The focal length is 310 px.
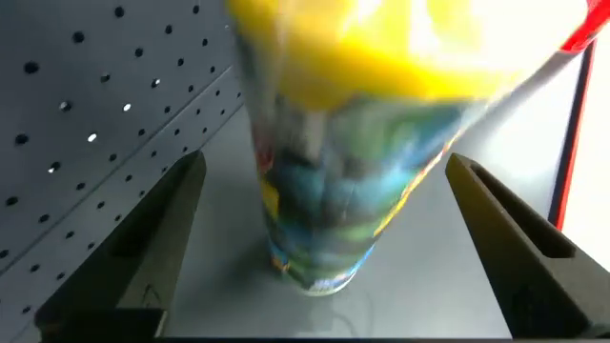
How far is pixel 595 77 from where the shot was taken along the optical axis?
0.358 metres

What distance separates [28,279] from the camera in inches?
7.47

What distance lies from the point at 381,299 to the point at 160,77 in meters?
0.217

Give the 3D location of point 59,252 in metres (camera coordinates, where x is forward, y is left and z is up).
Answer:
(0.201, 0.159, -0.048)

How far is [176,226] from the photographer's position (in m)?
0.098

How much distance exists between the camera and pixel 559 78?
0.344 m

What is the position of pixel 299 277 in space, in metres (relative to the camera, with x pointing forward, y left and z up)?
(0.189, 0.003, -0.060)

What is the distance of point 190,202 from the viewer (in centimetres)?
11.0

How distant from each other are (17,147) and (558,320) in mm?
220

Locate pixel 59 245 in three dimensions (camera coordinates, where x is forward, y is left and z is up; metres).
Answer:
(0.198, 0.157, -0.043)

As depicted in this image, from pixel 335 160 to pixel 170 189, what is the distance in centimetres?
5.5

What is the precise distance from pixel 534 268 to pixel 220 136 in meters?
0.263

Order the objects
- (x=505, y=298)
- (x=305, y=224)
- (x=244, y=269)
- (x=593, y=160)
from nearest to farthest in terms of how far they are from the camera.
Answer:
(x=505, y=298) < (x=305, y=224) < (x=244, y=269) < (x=593, y=160)

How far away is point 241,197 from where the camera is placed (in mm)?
263

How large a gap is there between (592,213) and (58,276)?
0.418m

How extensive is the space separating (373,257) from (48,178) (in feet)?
0.704

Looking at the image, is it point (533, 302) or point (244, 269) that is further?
point (244, 269)

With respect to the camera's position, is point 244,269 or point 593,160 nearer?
point 244,269

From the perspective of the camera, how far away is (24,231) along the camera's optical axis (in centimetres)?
17.5

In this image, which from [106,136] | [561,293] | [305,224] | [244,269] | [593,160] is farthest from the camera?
[593,160]

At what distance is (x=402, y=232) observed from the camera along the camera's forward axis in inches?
9.77

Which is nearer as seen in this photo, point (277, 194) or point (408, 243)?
point (277, 194)

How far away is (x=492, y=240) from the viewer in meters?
0.097
